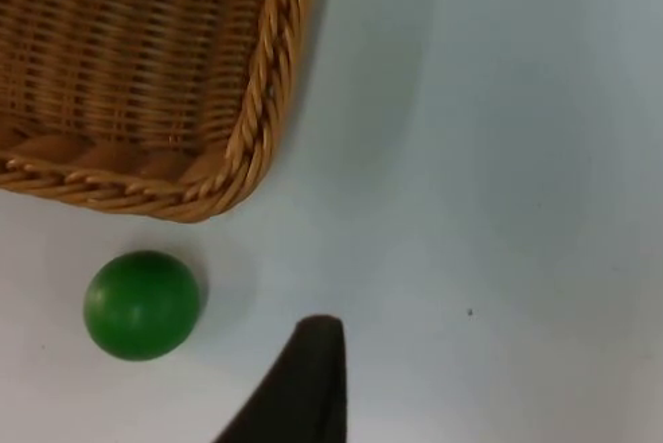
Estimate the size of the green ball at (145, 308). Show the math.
Actual size ≈ 4.4 cm
Edges: (103, 266), (181, 344)
Size in the image = √((181 - 103)² + (344 - 266)²) = 110 px
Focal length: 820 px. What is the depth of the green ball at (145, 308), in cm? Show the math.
Depth = focal length × actual size / size in the image = 820 × 4.4 / 110 = 32.8 cm
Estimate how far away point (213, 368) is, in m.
0.34
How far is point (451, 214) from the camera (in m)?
0.36
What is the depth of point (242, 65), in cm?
36.4
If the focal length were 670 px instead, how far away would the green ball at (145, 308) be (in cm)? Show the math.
Depth = focal length × actual size / size in the image = 670 × 4.4 / 110 = 26.8 cm
